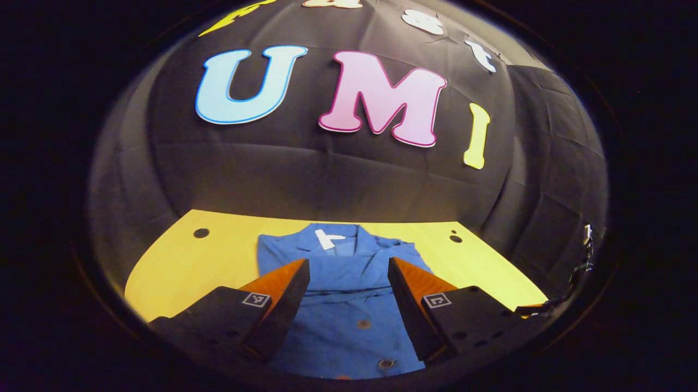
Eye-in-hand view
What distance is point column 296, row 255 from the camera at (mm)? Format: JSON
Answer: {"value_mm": 349}
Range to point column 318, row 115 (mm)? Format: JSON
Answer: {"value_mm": 385}
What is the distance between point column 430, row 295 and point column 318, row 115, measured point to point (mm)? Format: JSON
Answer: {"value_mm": 451}
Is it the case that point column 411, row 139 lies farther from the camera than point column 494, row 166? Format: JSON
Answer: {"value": false}
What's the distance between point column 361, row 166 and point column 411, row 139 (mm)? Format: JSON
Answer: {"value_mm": 176}
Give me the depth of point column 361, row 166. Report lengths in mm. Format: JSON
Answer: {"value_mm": 489}
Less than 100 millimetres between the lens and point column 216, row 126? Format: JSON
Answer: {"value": false}
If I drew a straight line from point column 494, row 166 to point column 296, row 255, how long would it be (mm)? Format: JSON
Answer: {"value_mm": 796}
